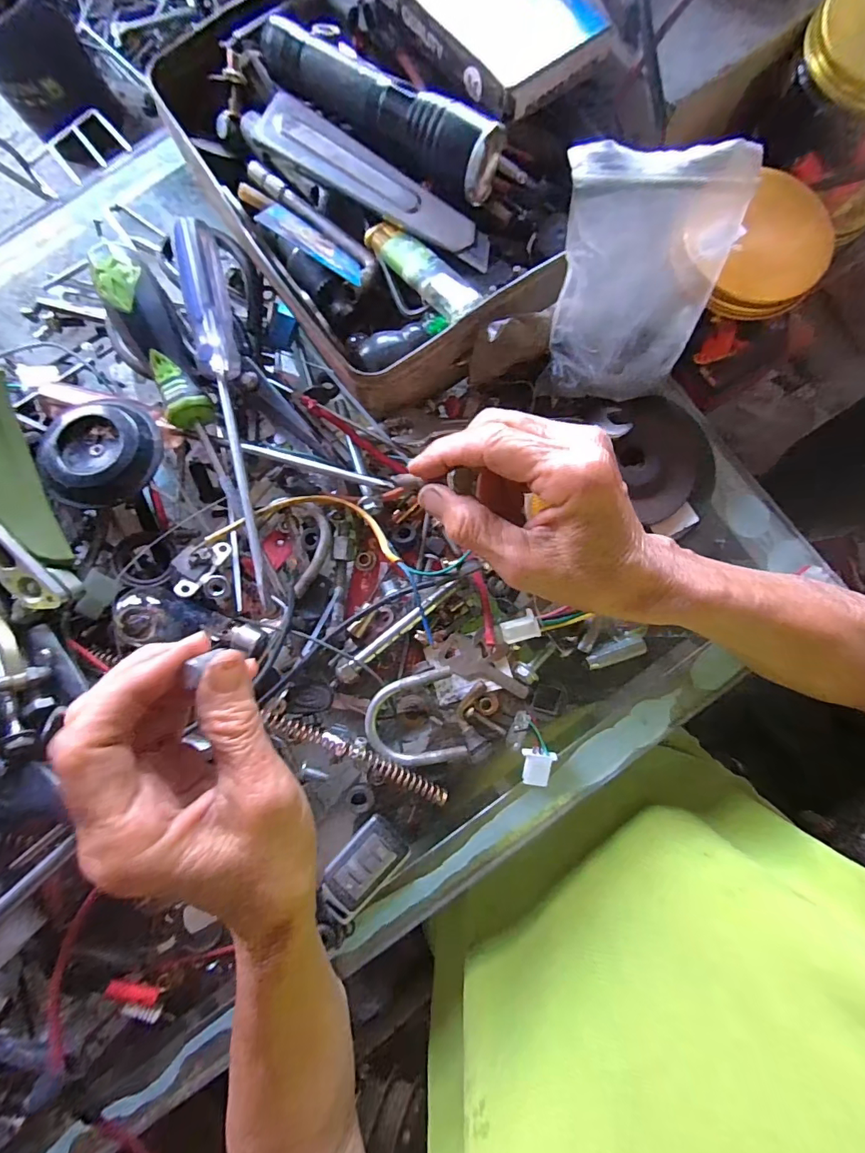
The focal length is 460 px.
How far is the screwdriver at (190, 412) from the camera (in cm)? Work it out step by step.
Edges: (88, 254), (242, 586)
Real span parallel to the image plane: about 21.6 cm
Span in pixels = sqrt((242 - 88)^2 + (586 - 254)^2) = 366 px
Distance = focal length * real span / span in pixels = 460 * 21.6 / 366 = 27.1 cm
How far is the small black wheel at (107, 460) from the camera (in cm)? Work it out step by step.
Edges: (37, 454), (163, 454)
Real span parallel to the image plane: about 7.2 cm
Span in pixels = 163 - 37 = 126 px
Distance = focal length * real span / span in pixels = 460 * 7.2 / 126 = 26.3 cm
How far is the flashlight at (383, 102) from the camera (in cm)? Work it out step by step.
Edges: (260, 44), (495, 174)
Real span parallel to the image plane: about 14.9 cm
Span in pixels = sqrt((495 - 260)^2 + (174 - 44)^2) = 269 px
Distance = focal length * real span / span in pixels = 460 * 14.9 / 269 = 25.5 cm
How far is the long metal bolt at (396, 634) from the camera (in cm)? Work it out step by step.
Edges: (336, 679), (454, 580)
Real span parallel to the image plane: about 9.6 cm
Span in pixels = sqrt((454 - 336)^2 + (679 - 580)^2) = 154 px
Distance = focal length * real span / span in pixels = 460 * 9.6 / 154 = 28.7 cm
